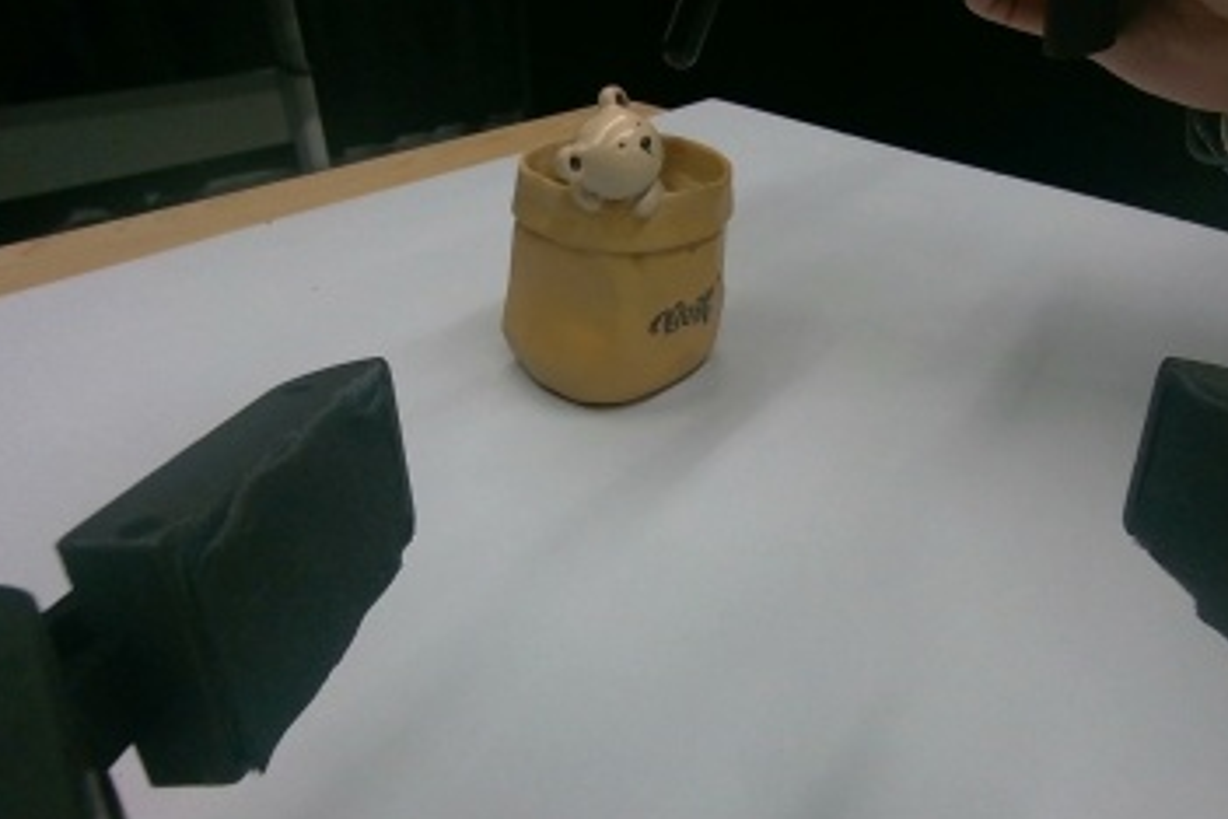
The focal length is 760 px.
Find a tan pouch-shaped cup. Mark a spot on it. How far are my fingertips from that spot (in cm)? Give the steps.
Where the fingertips would meet: pixel (781, 430), depth ≈ 11.2 cm
Tan pouch-shaped cup: pixel (617, 288), depth ≈ 25.4 cm
Forward = object depth - fingertip depth = 25.4 - 11.2 = 14.2 cm
Right of the fingertips ≈ -4.2 cm
Down from the fingertips ≈ -4.5 cm
Straight-line distance = sqrt(forward^2 + right^2 + down^2) = sqrt(14.2^2 + (-4.2)^2 + (-4.5)^2) = 15.5 cm
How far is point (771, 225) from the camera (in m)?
0.442
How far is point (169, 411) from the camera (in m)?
0.258
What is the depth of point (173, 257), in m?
0.345
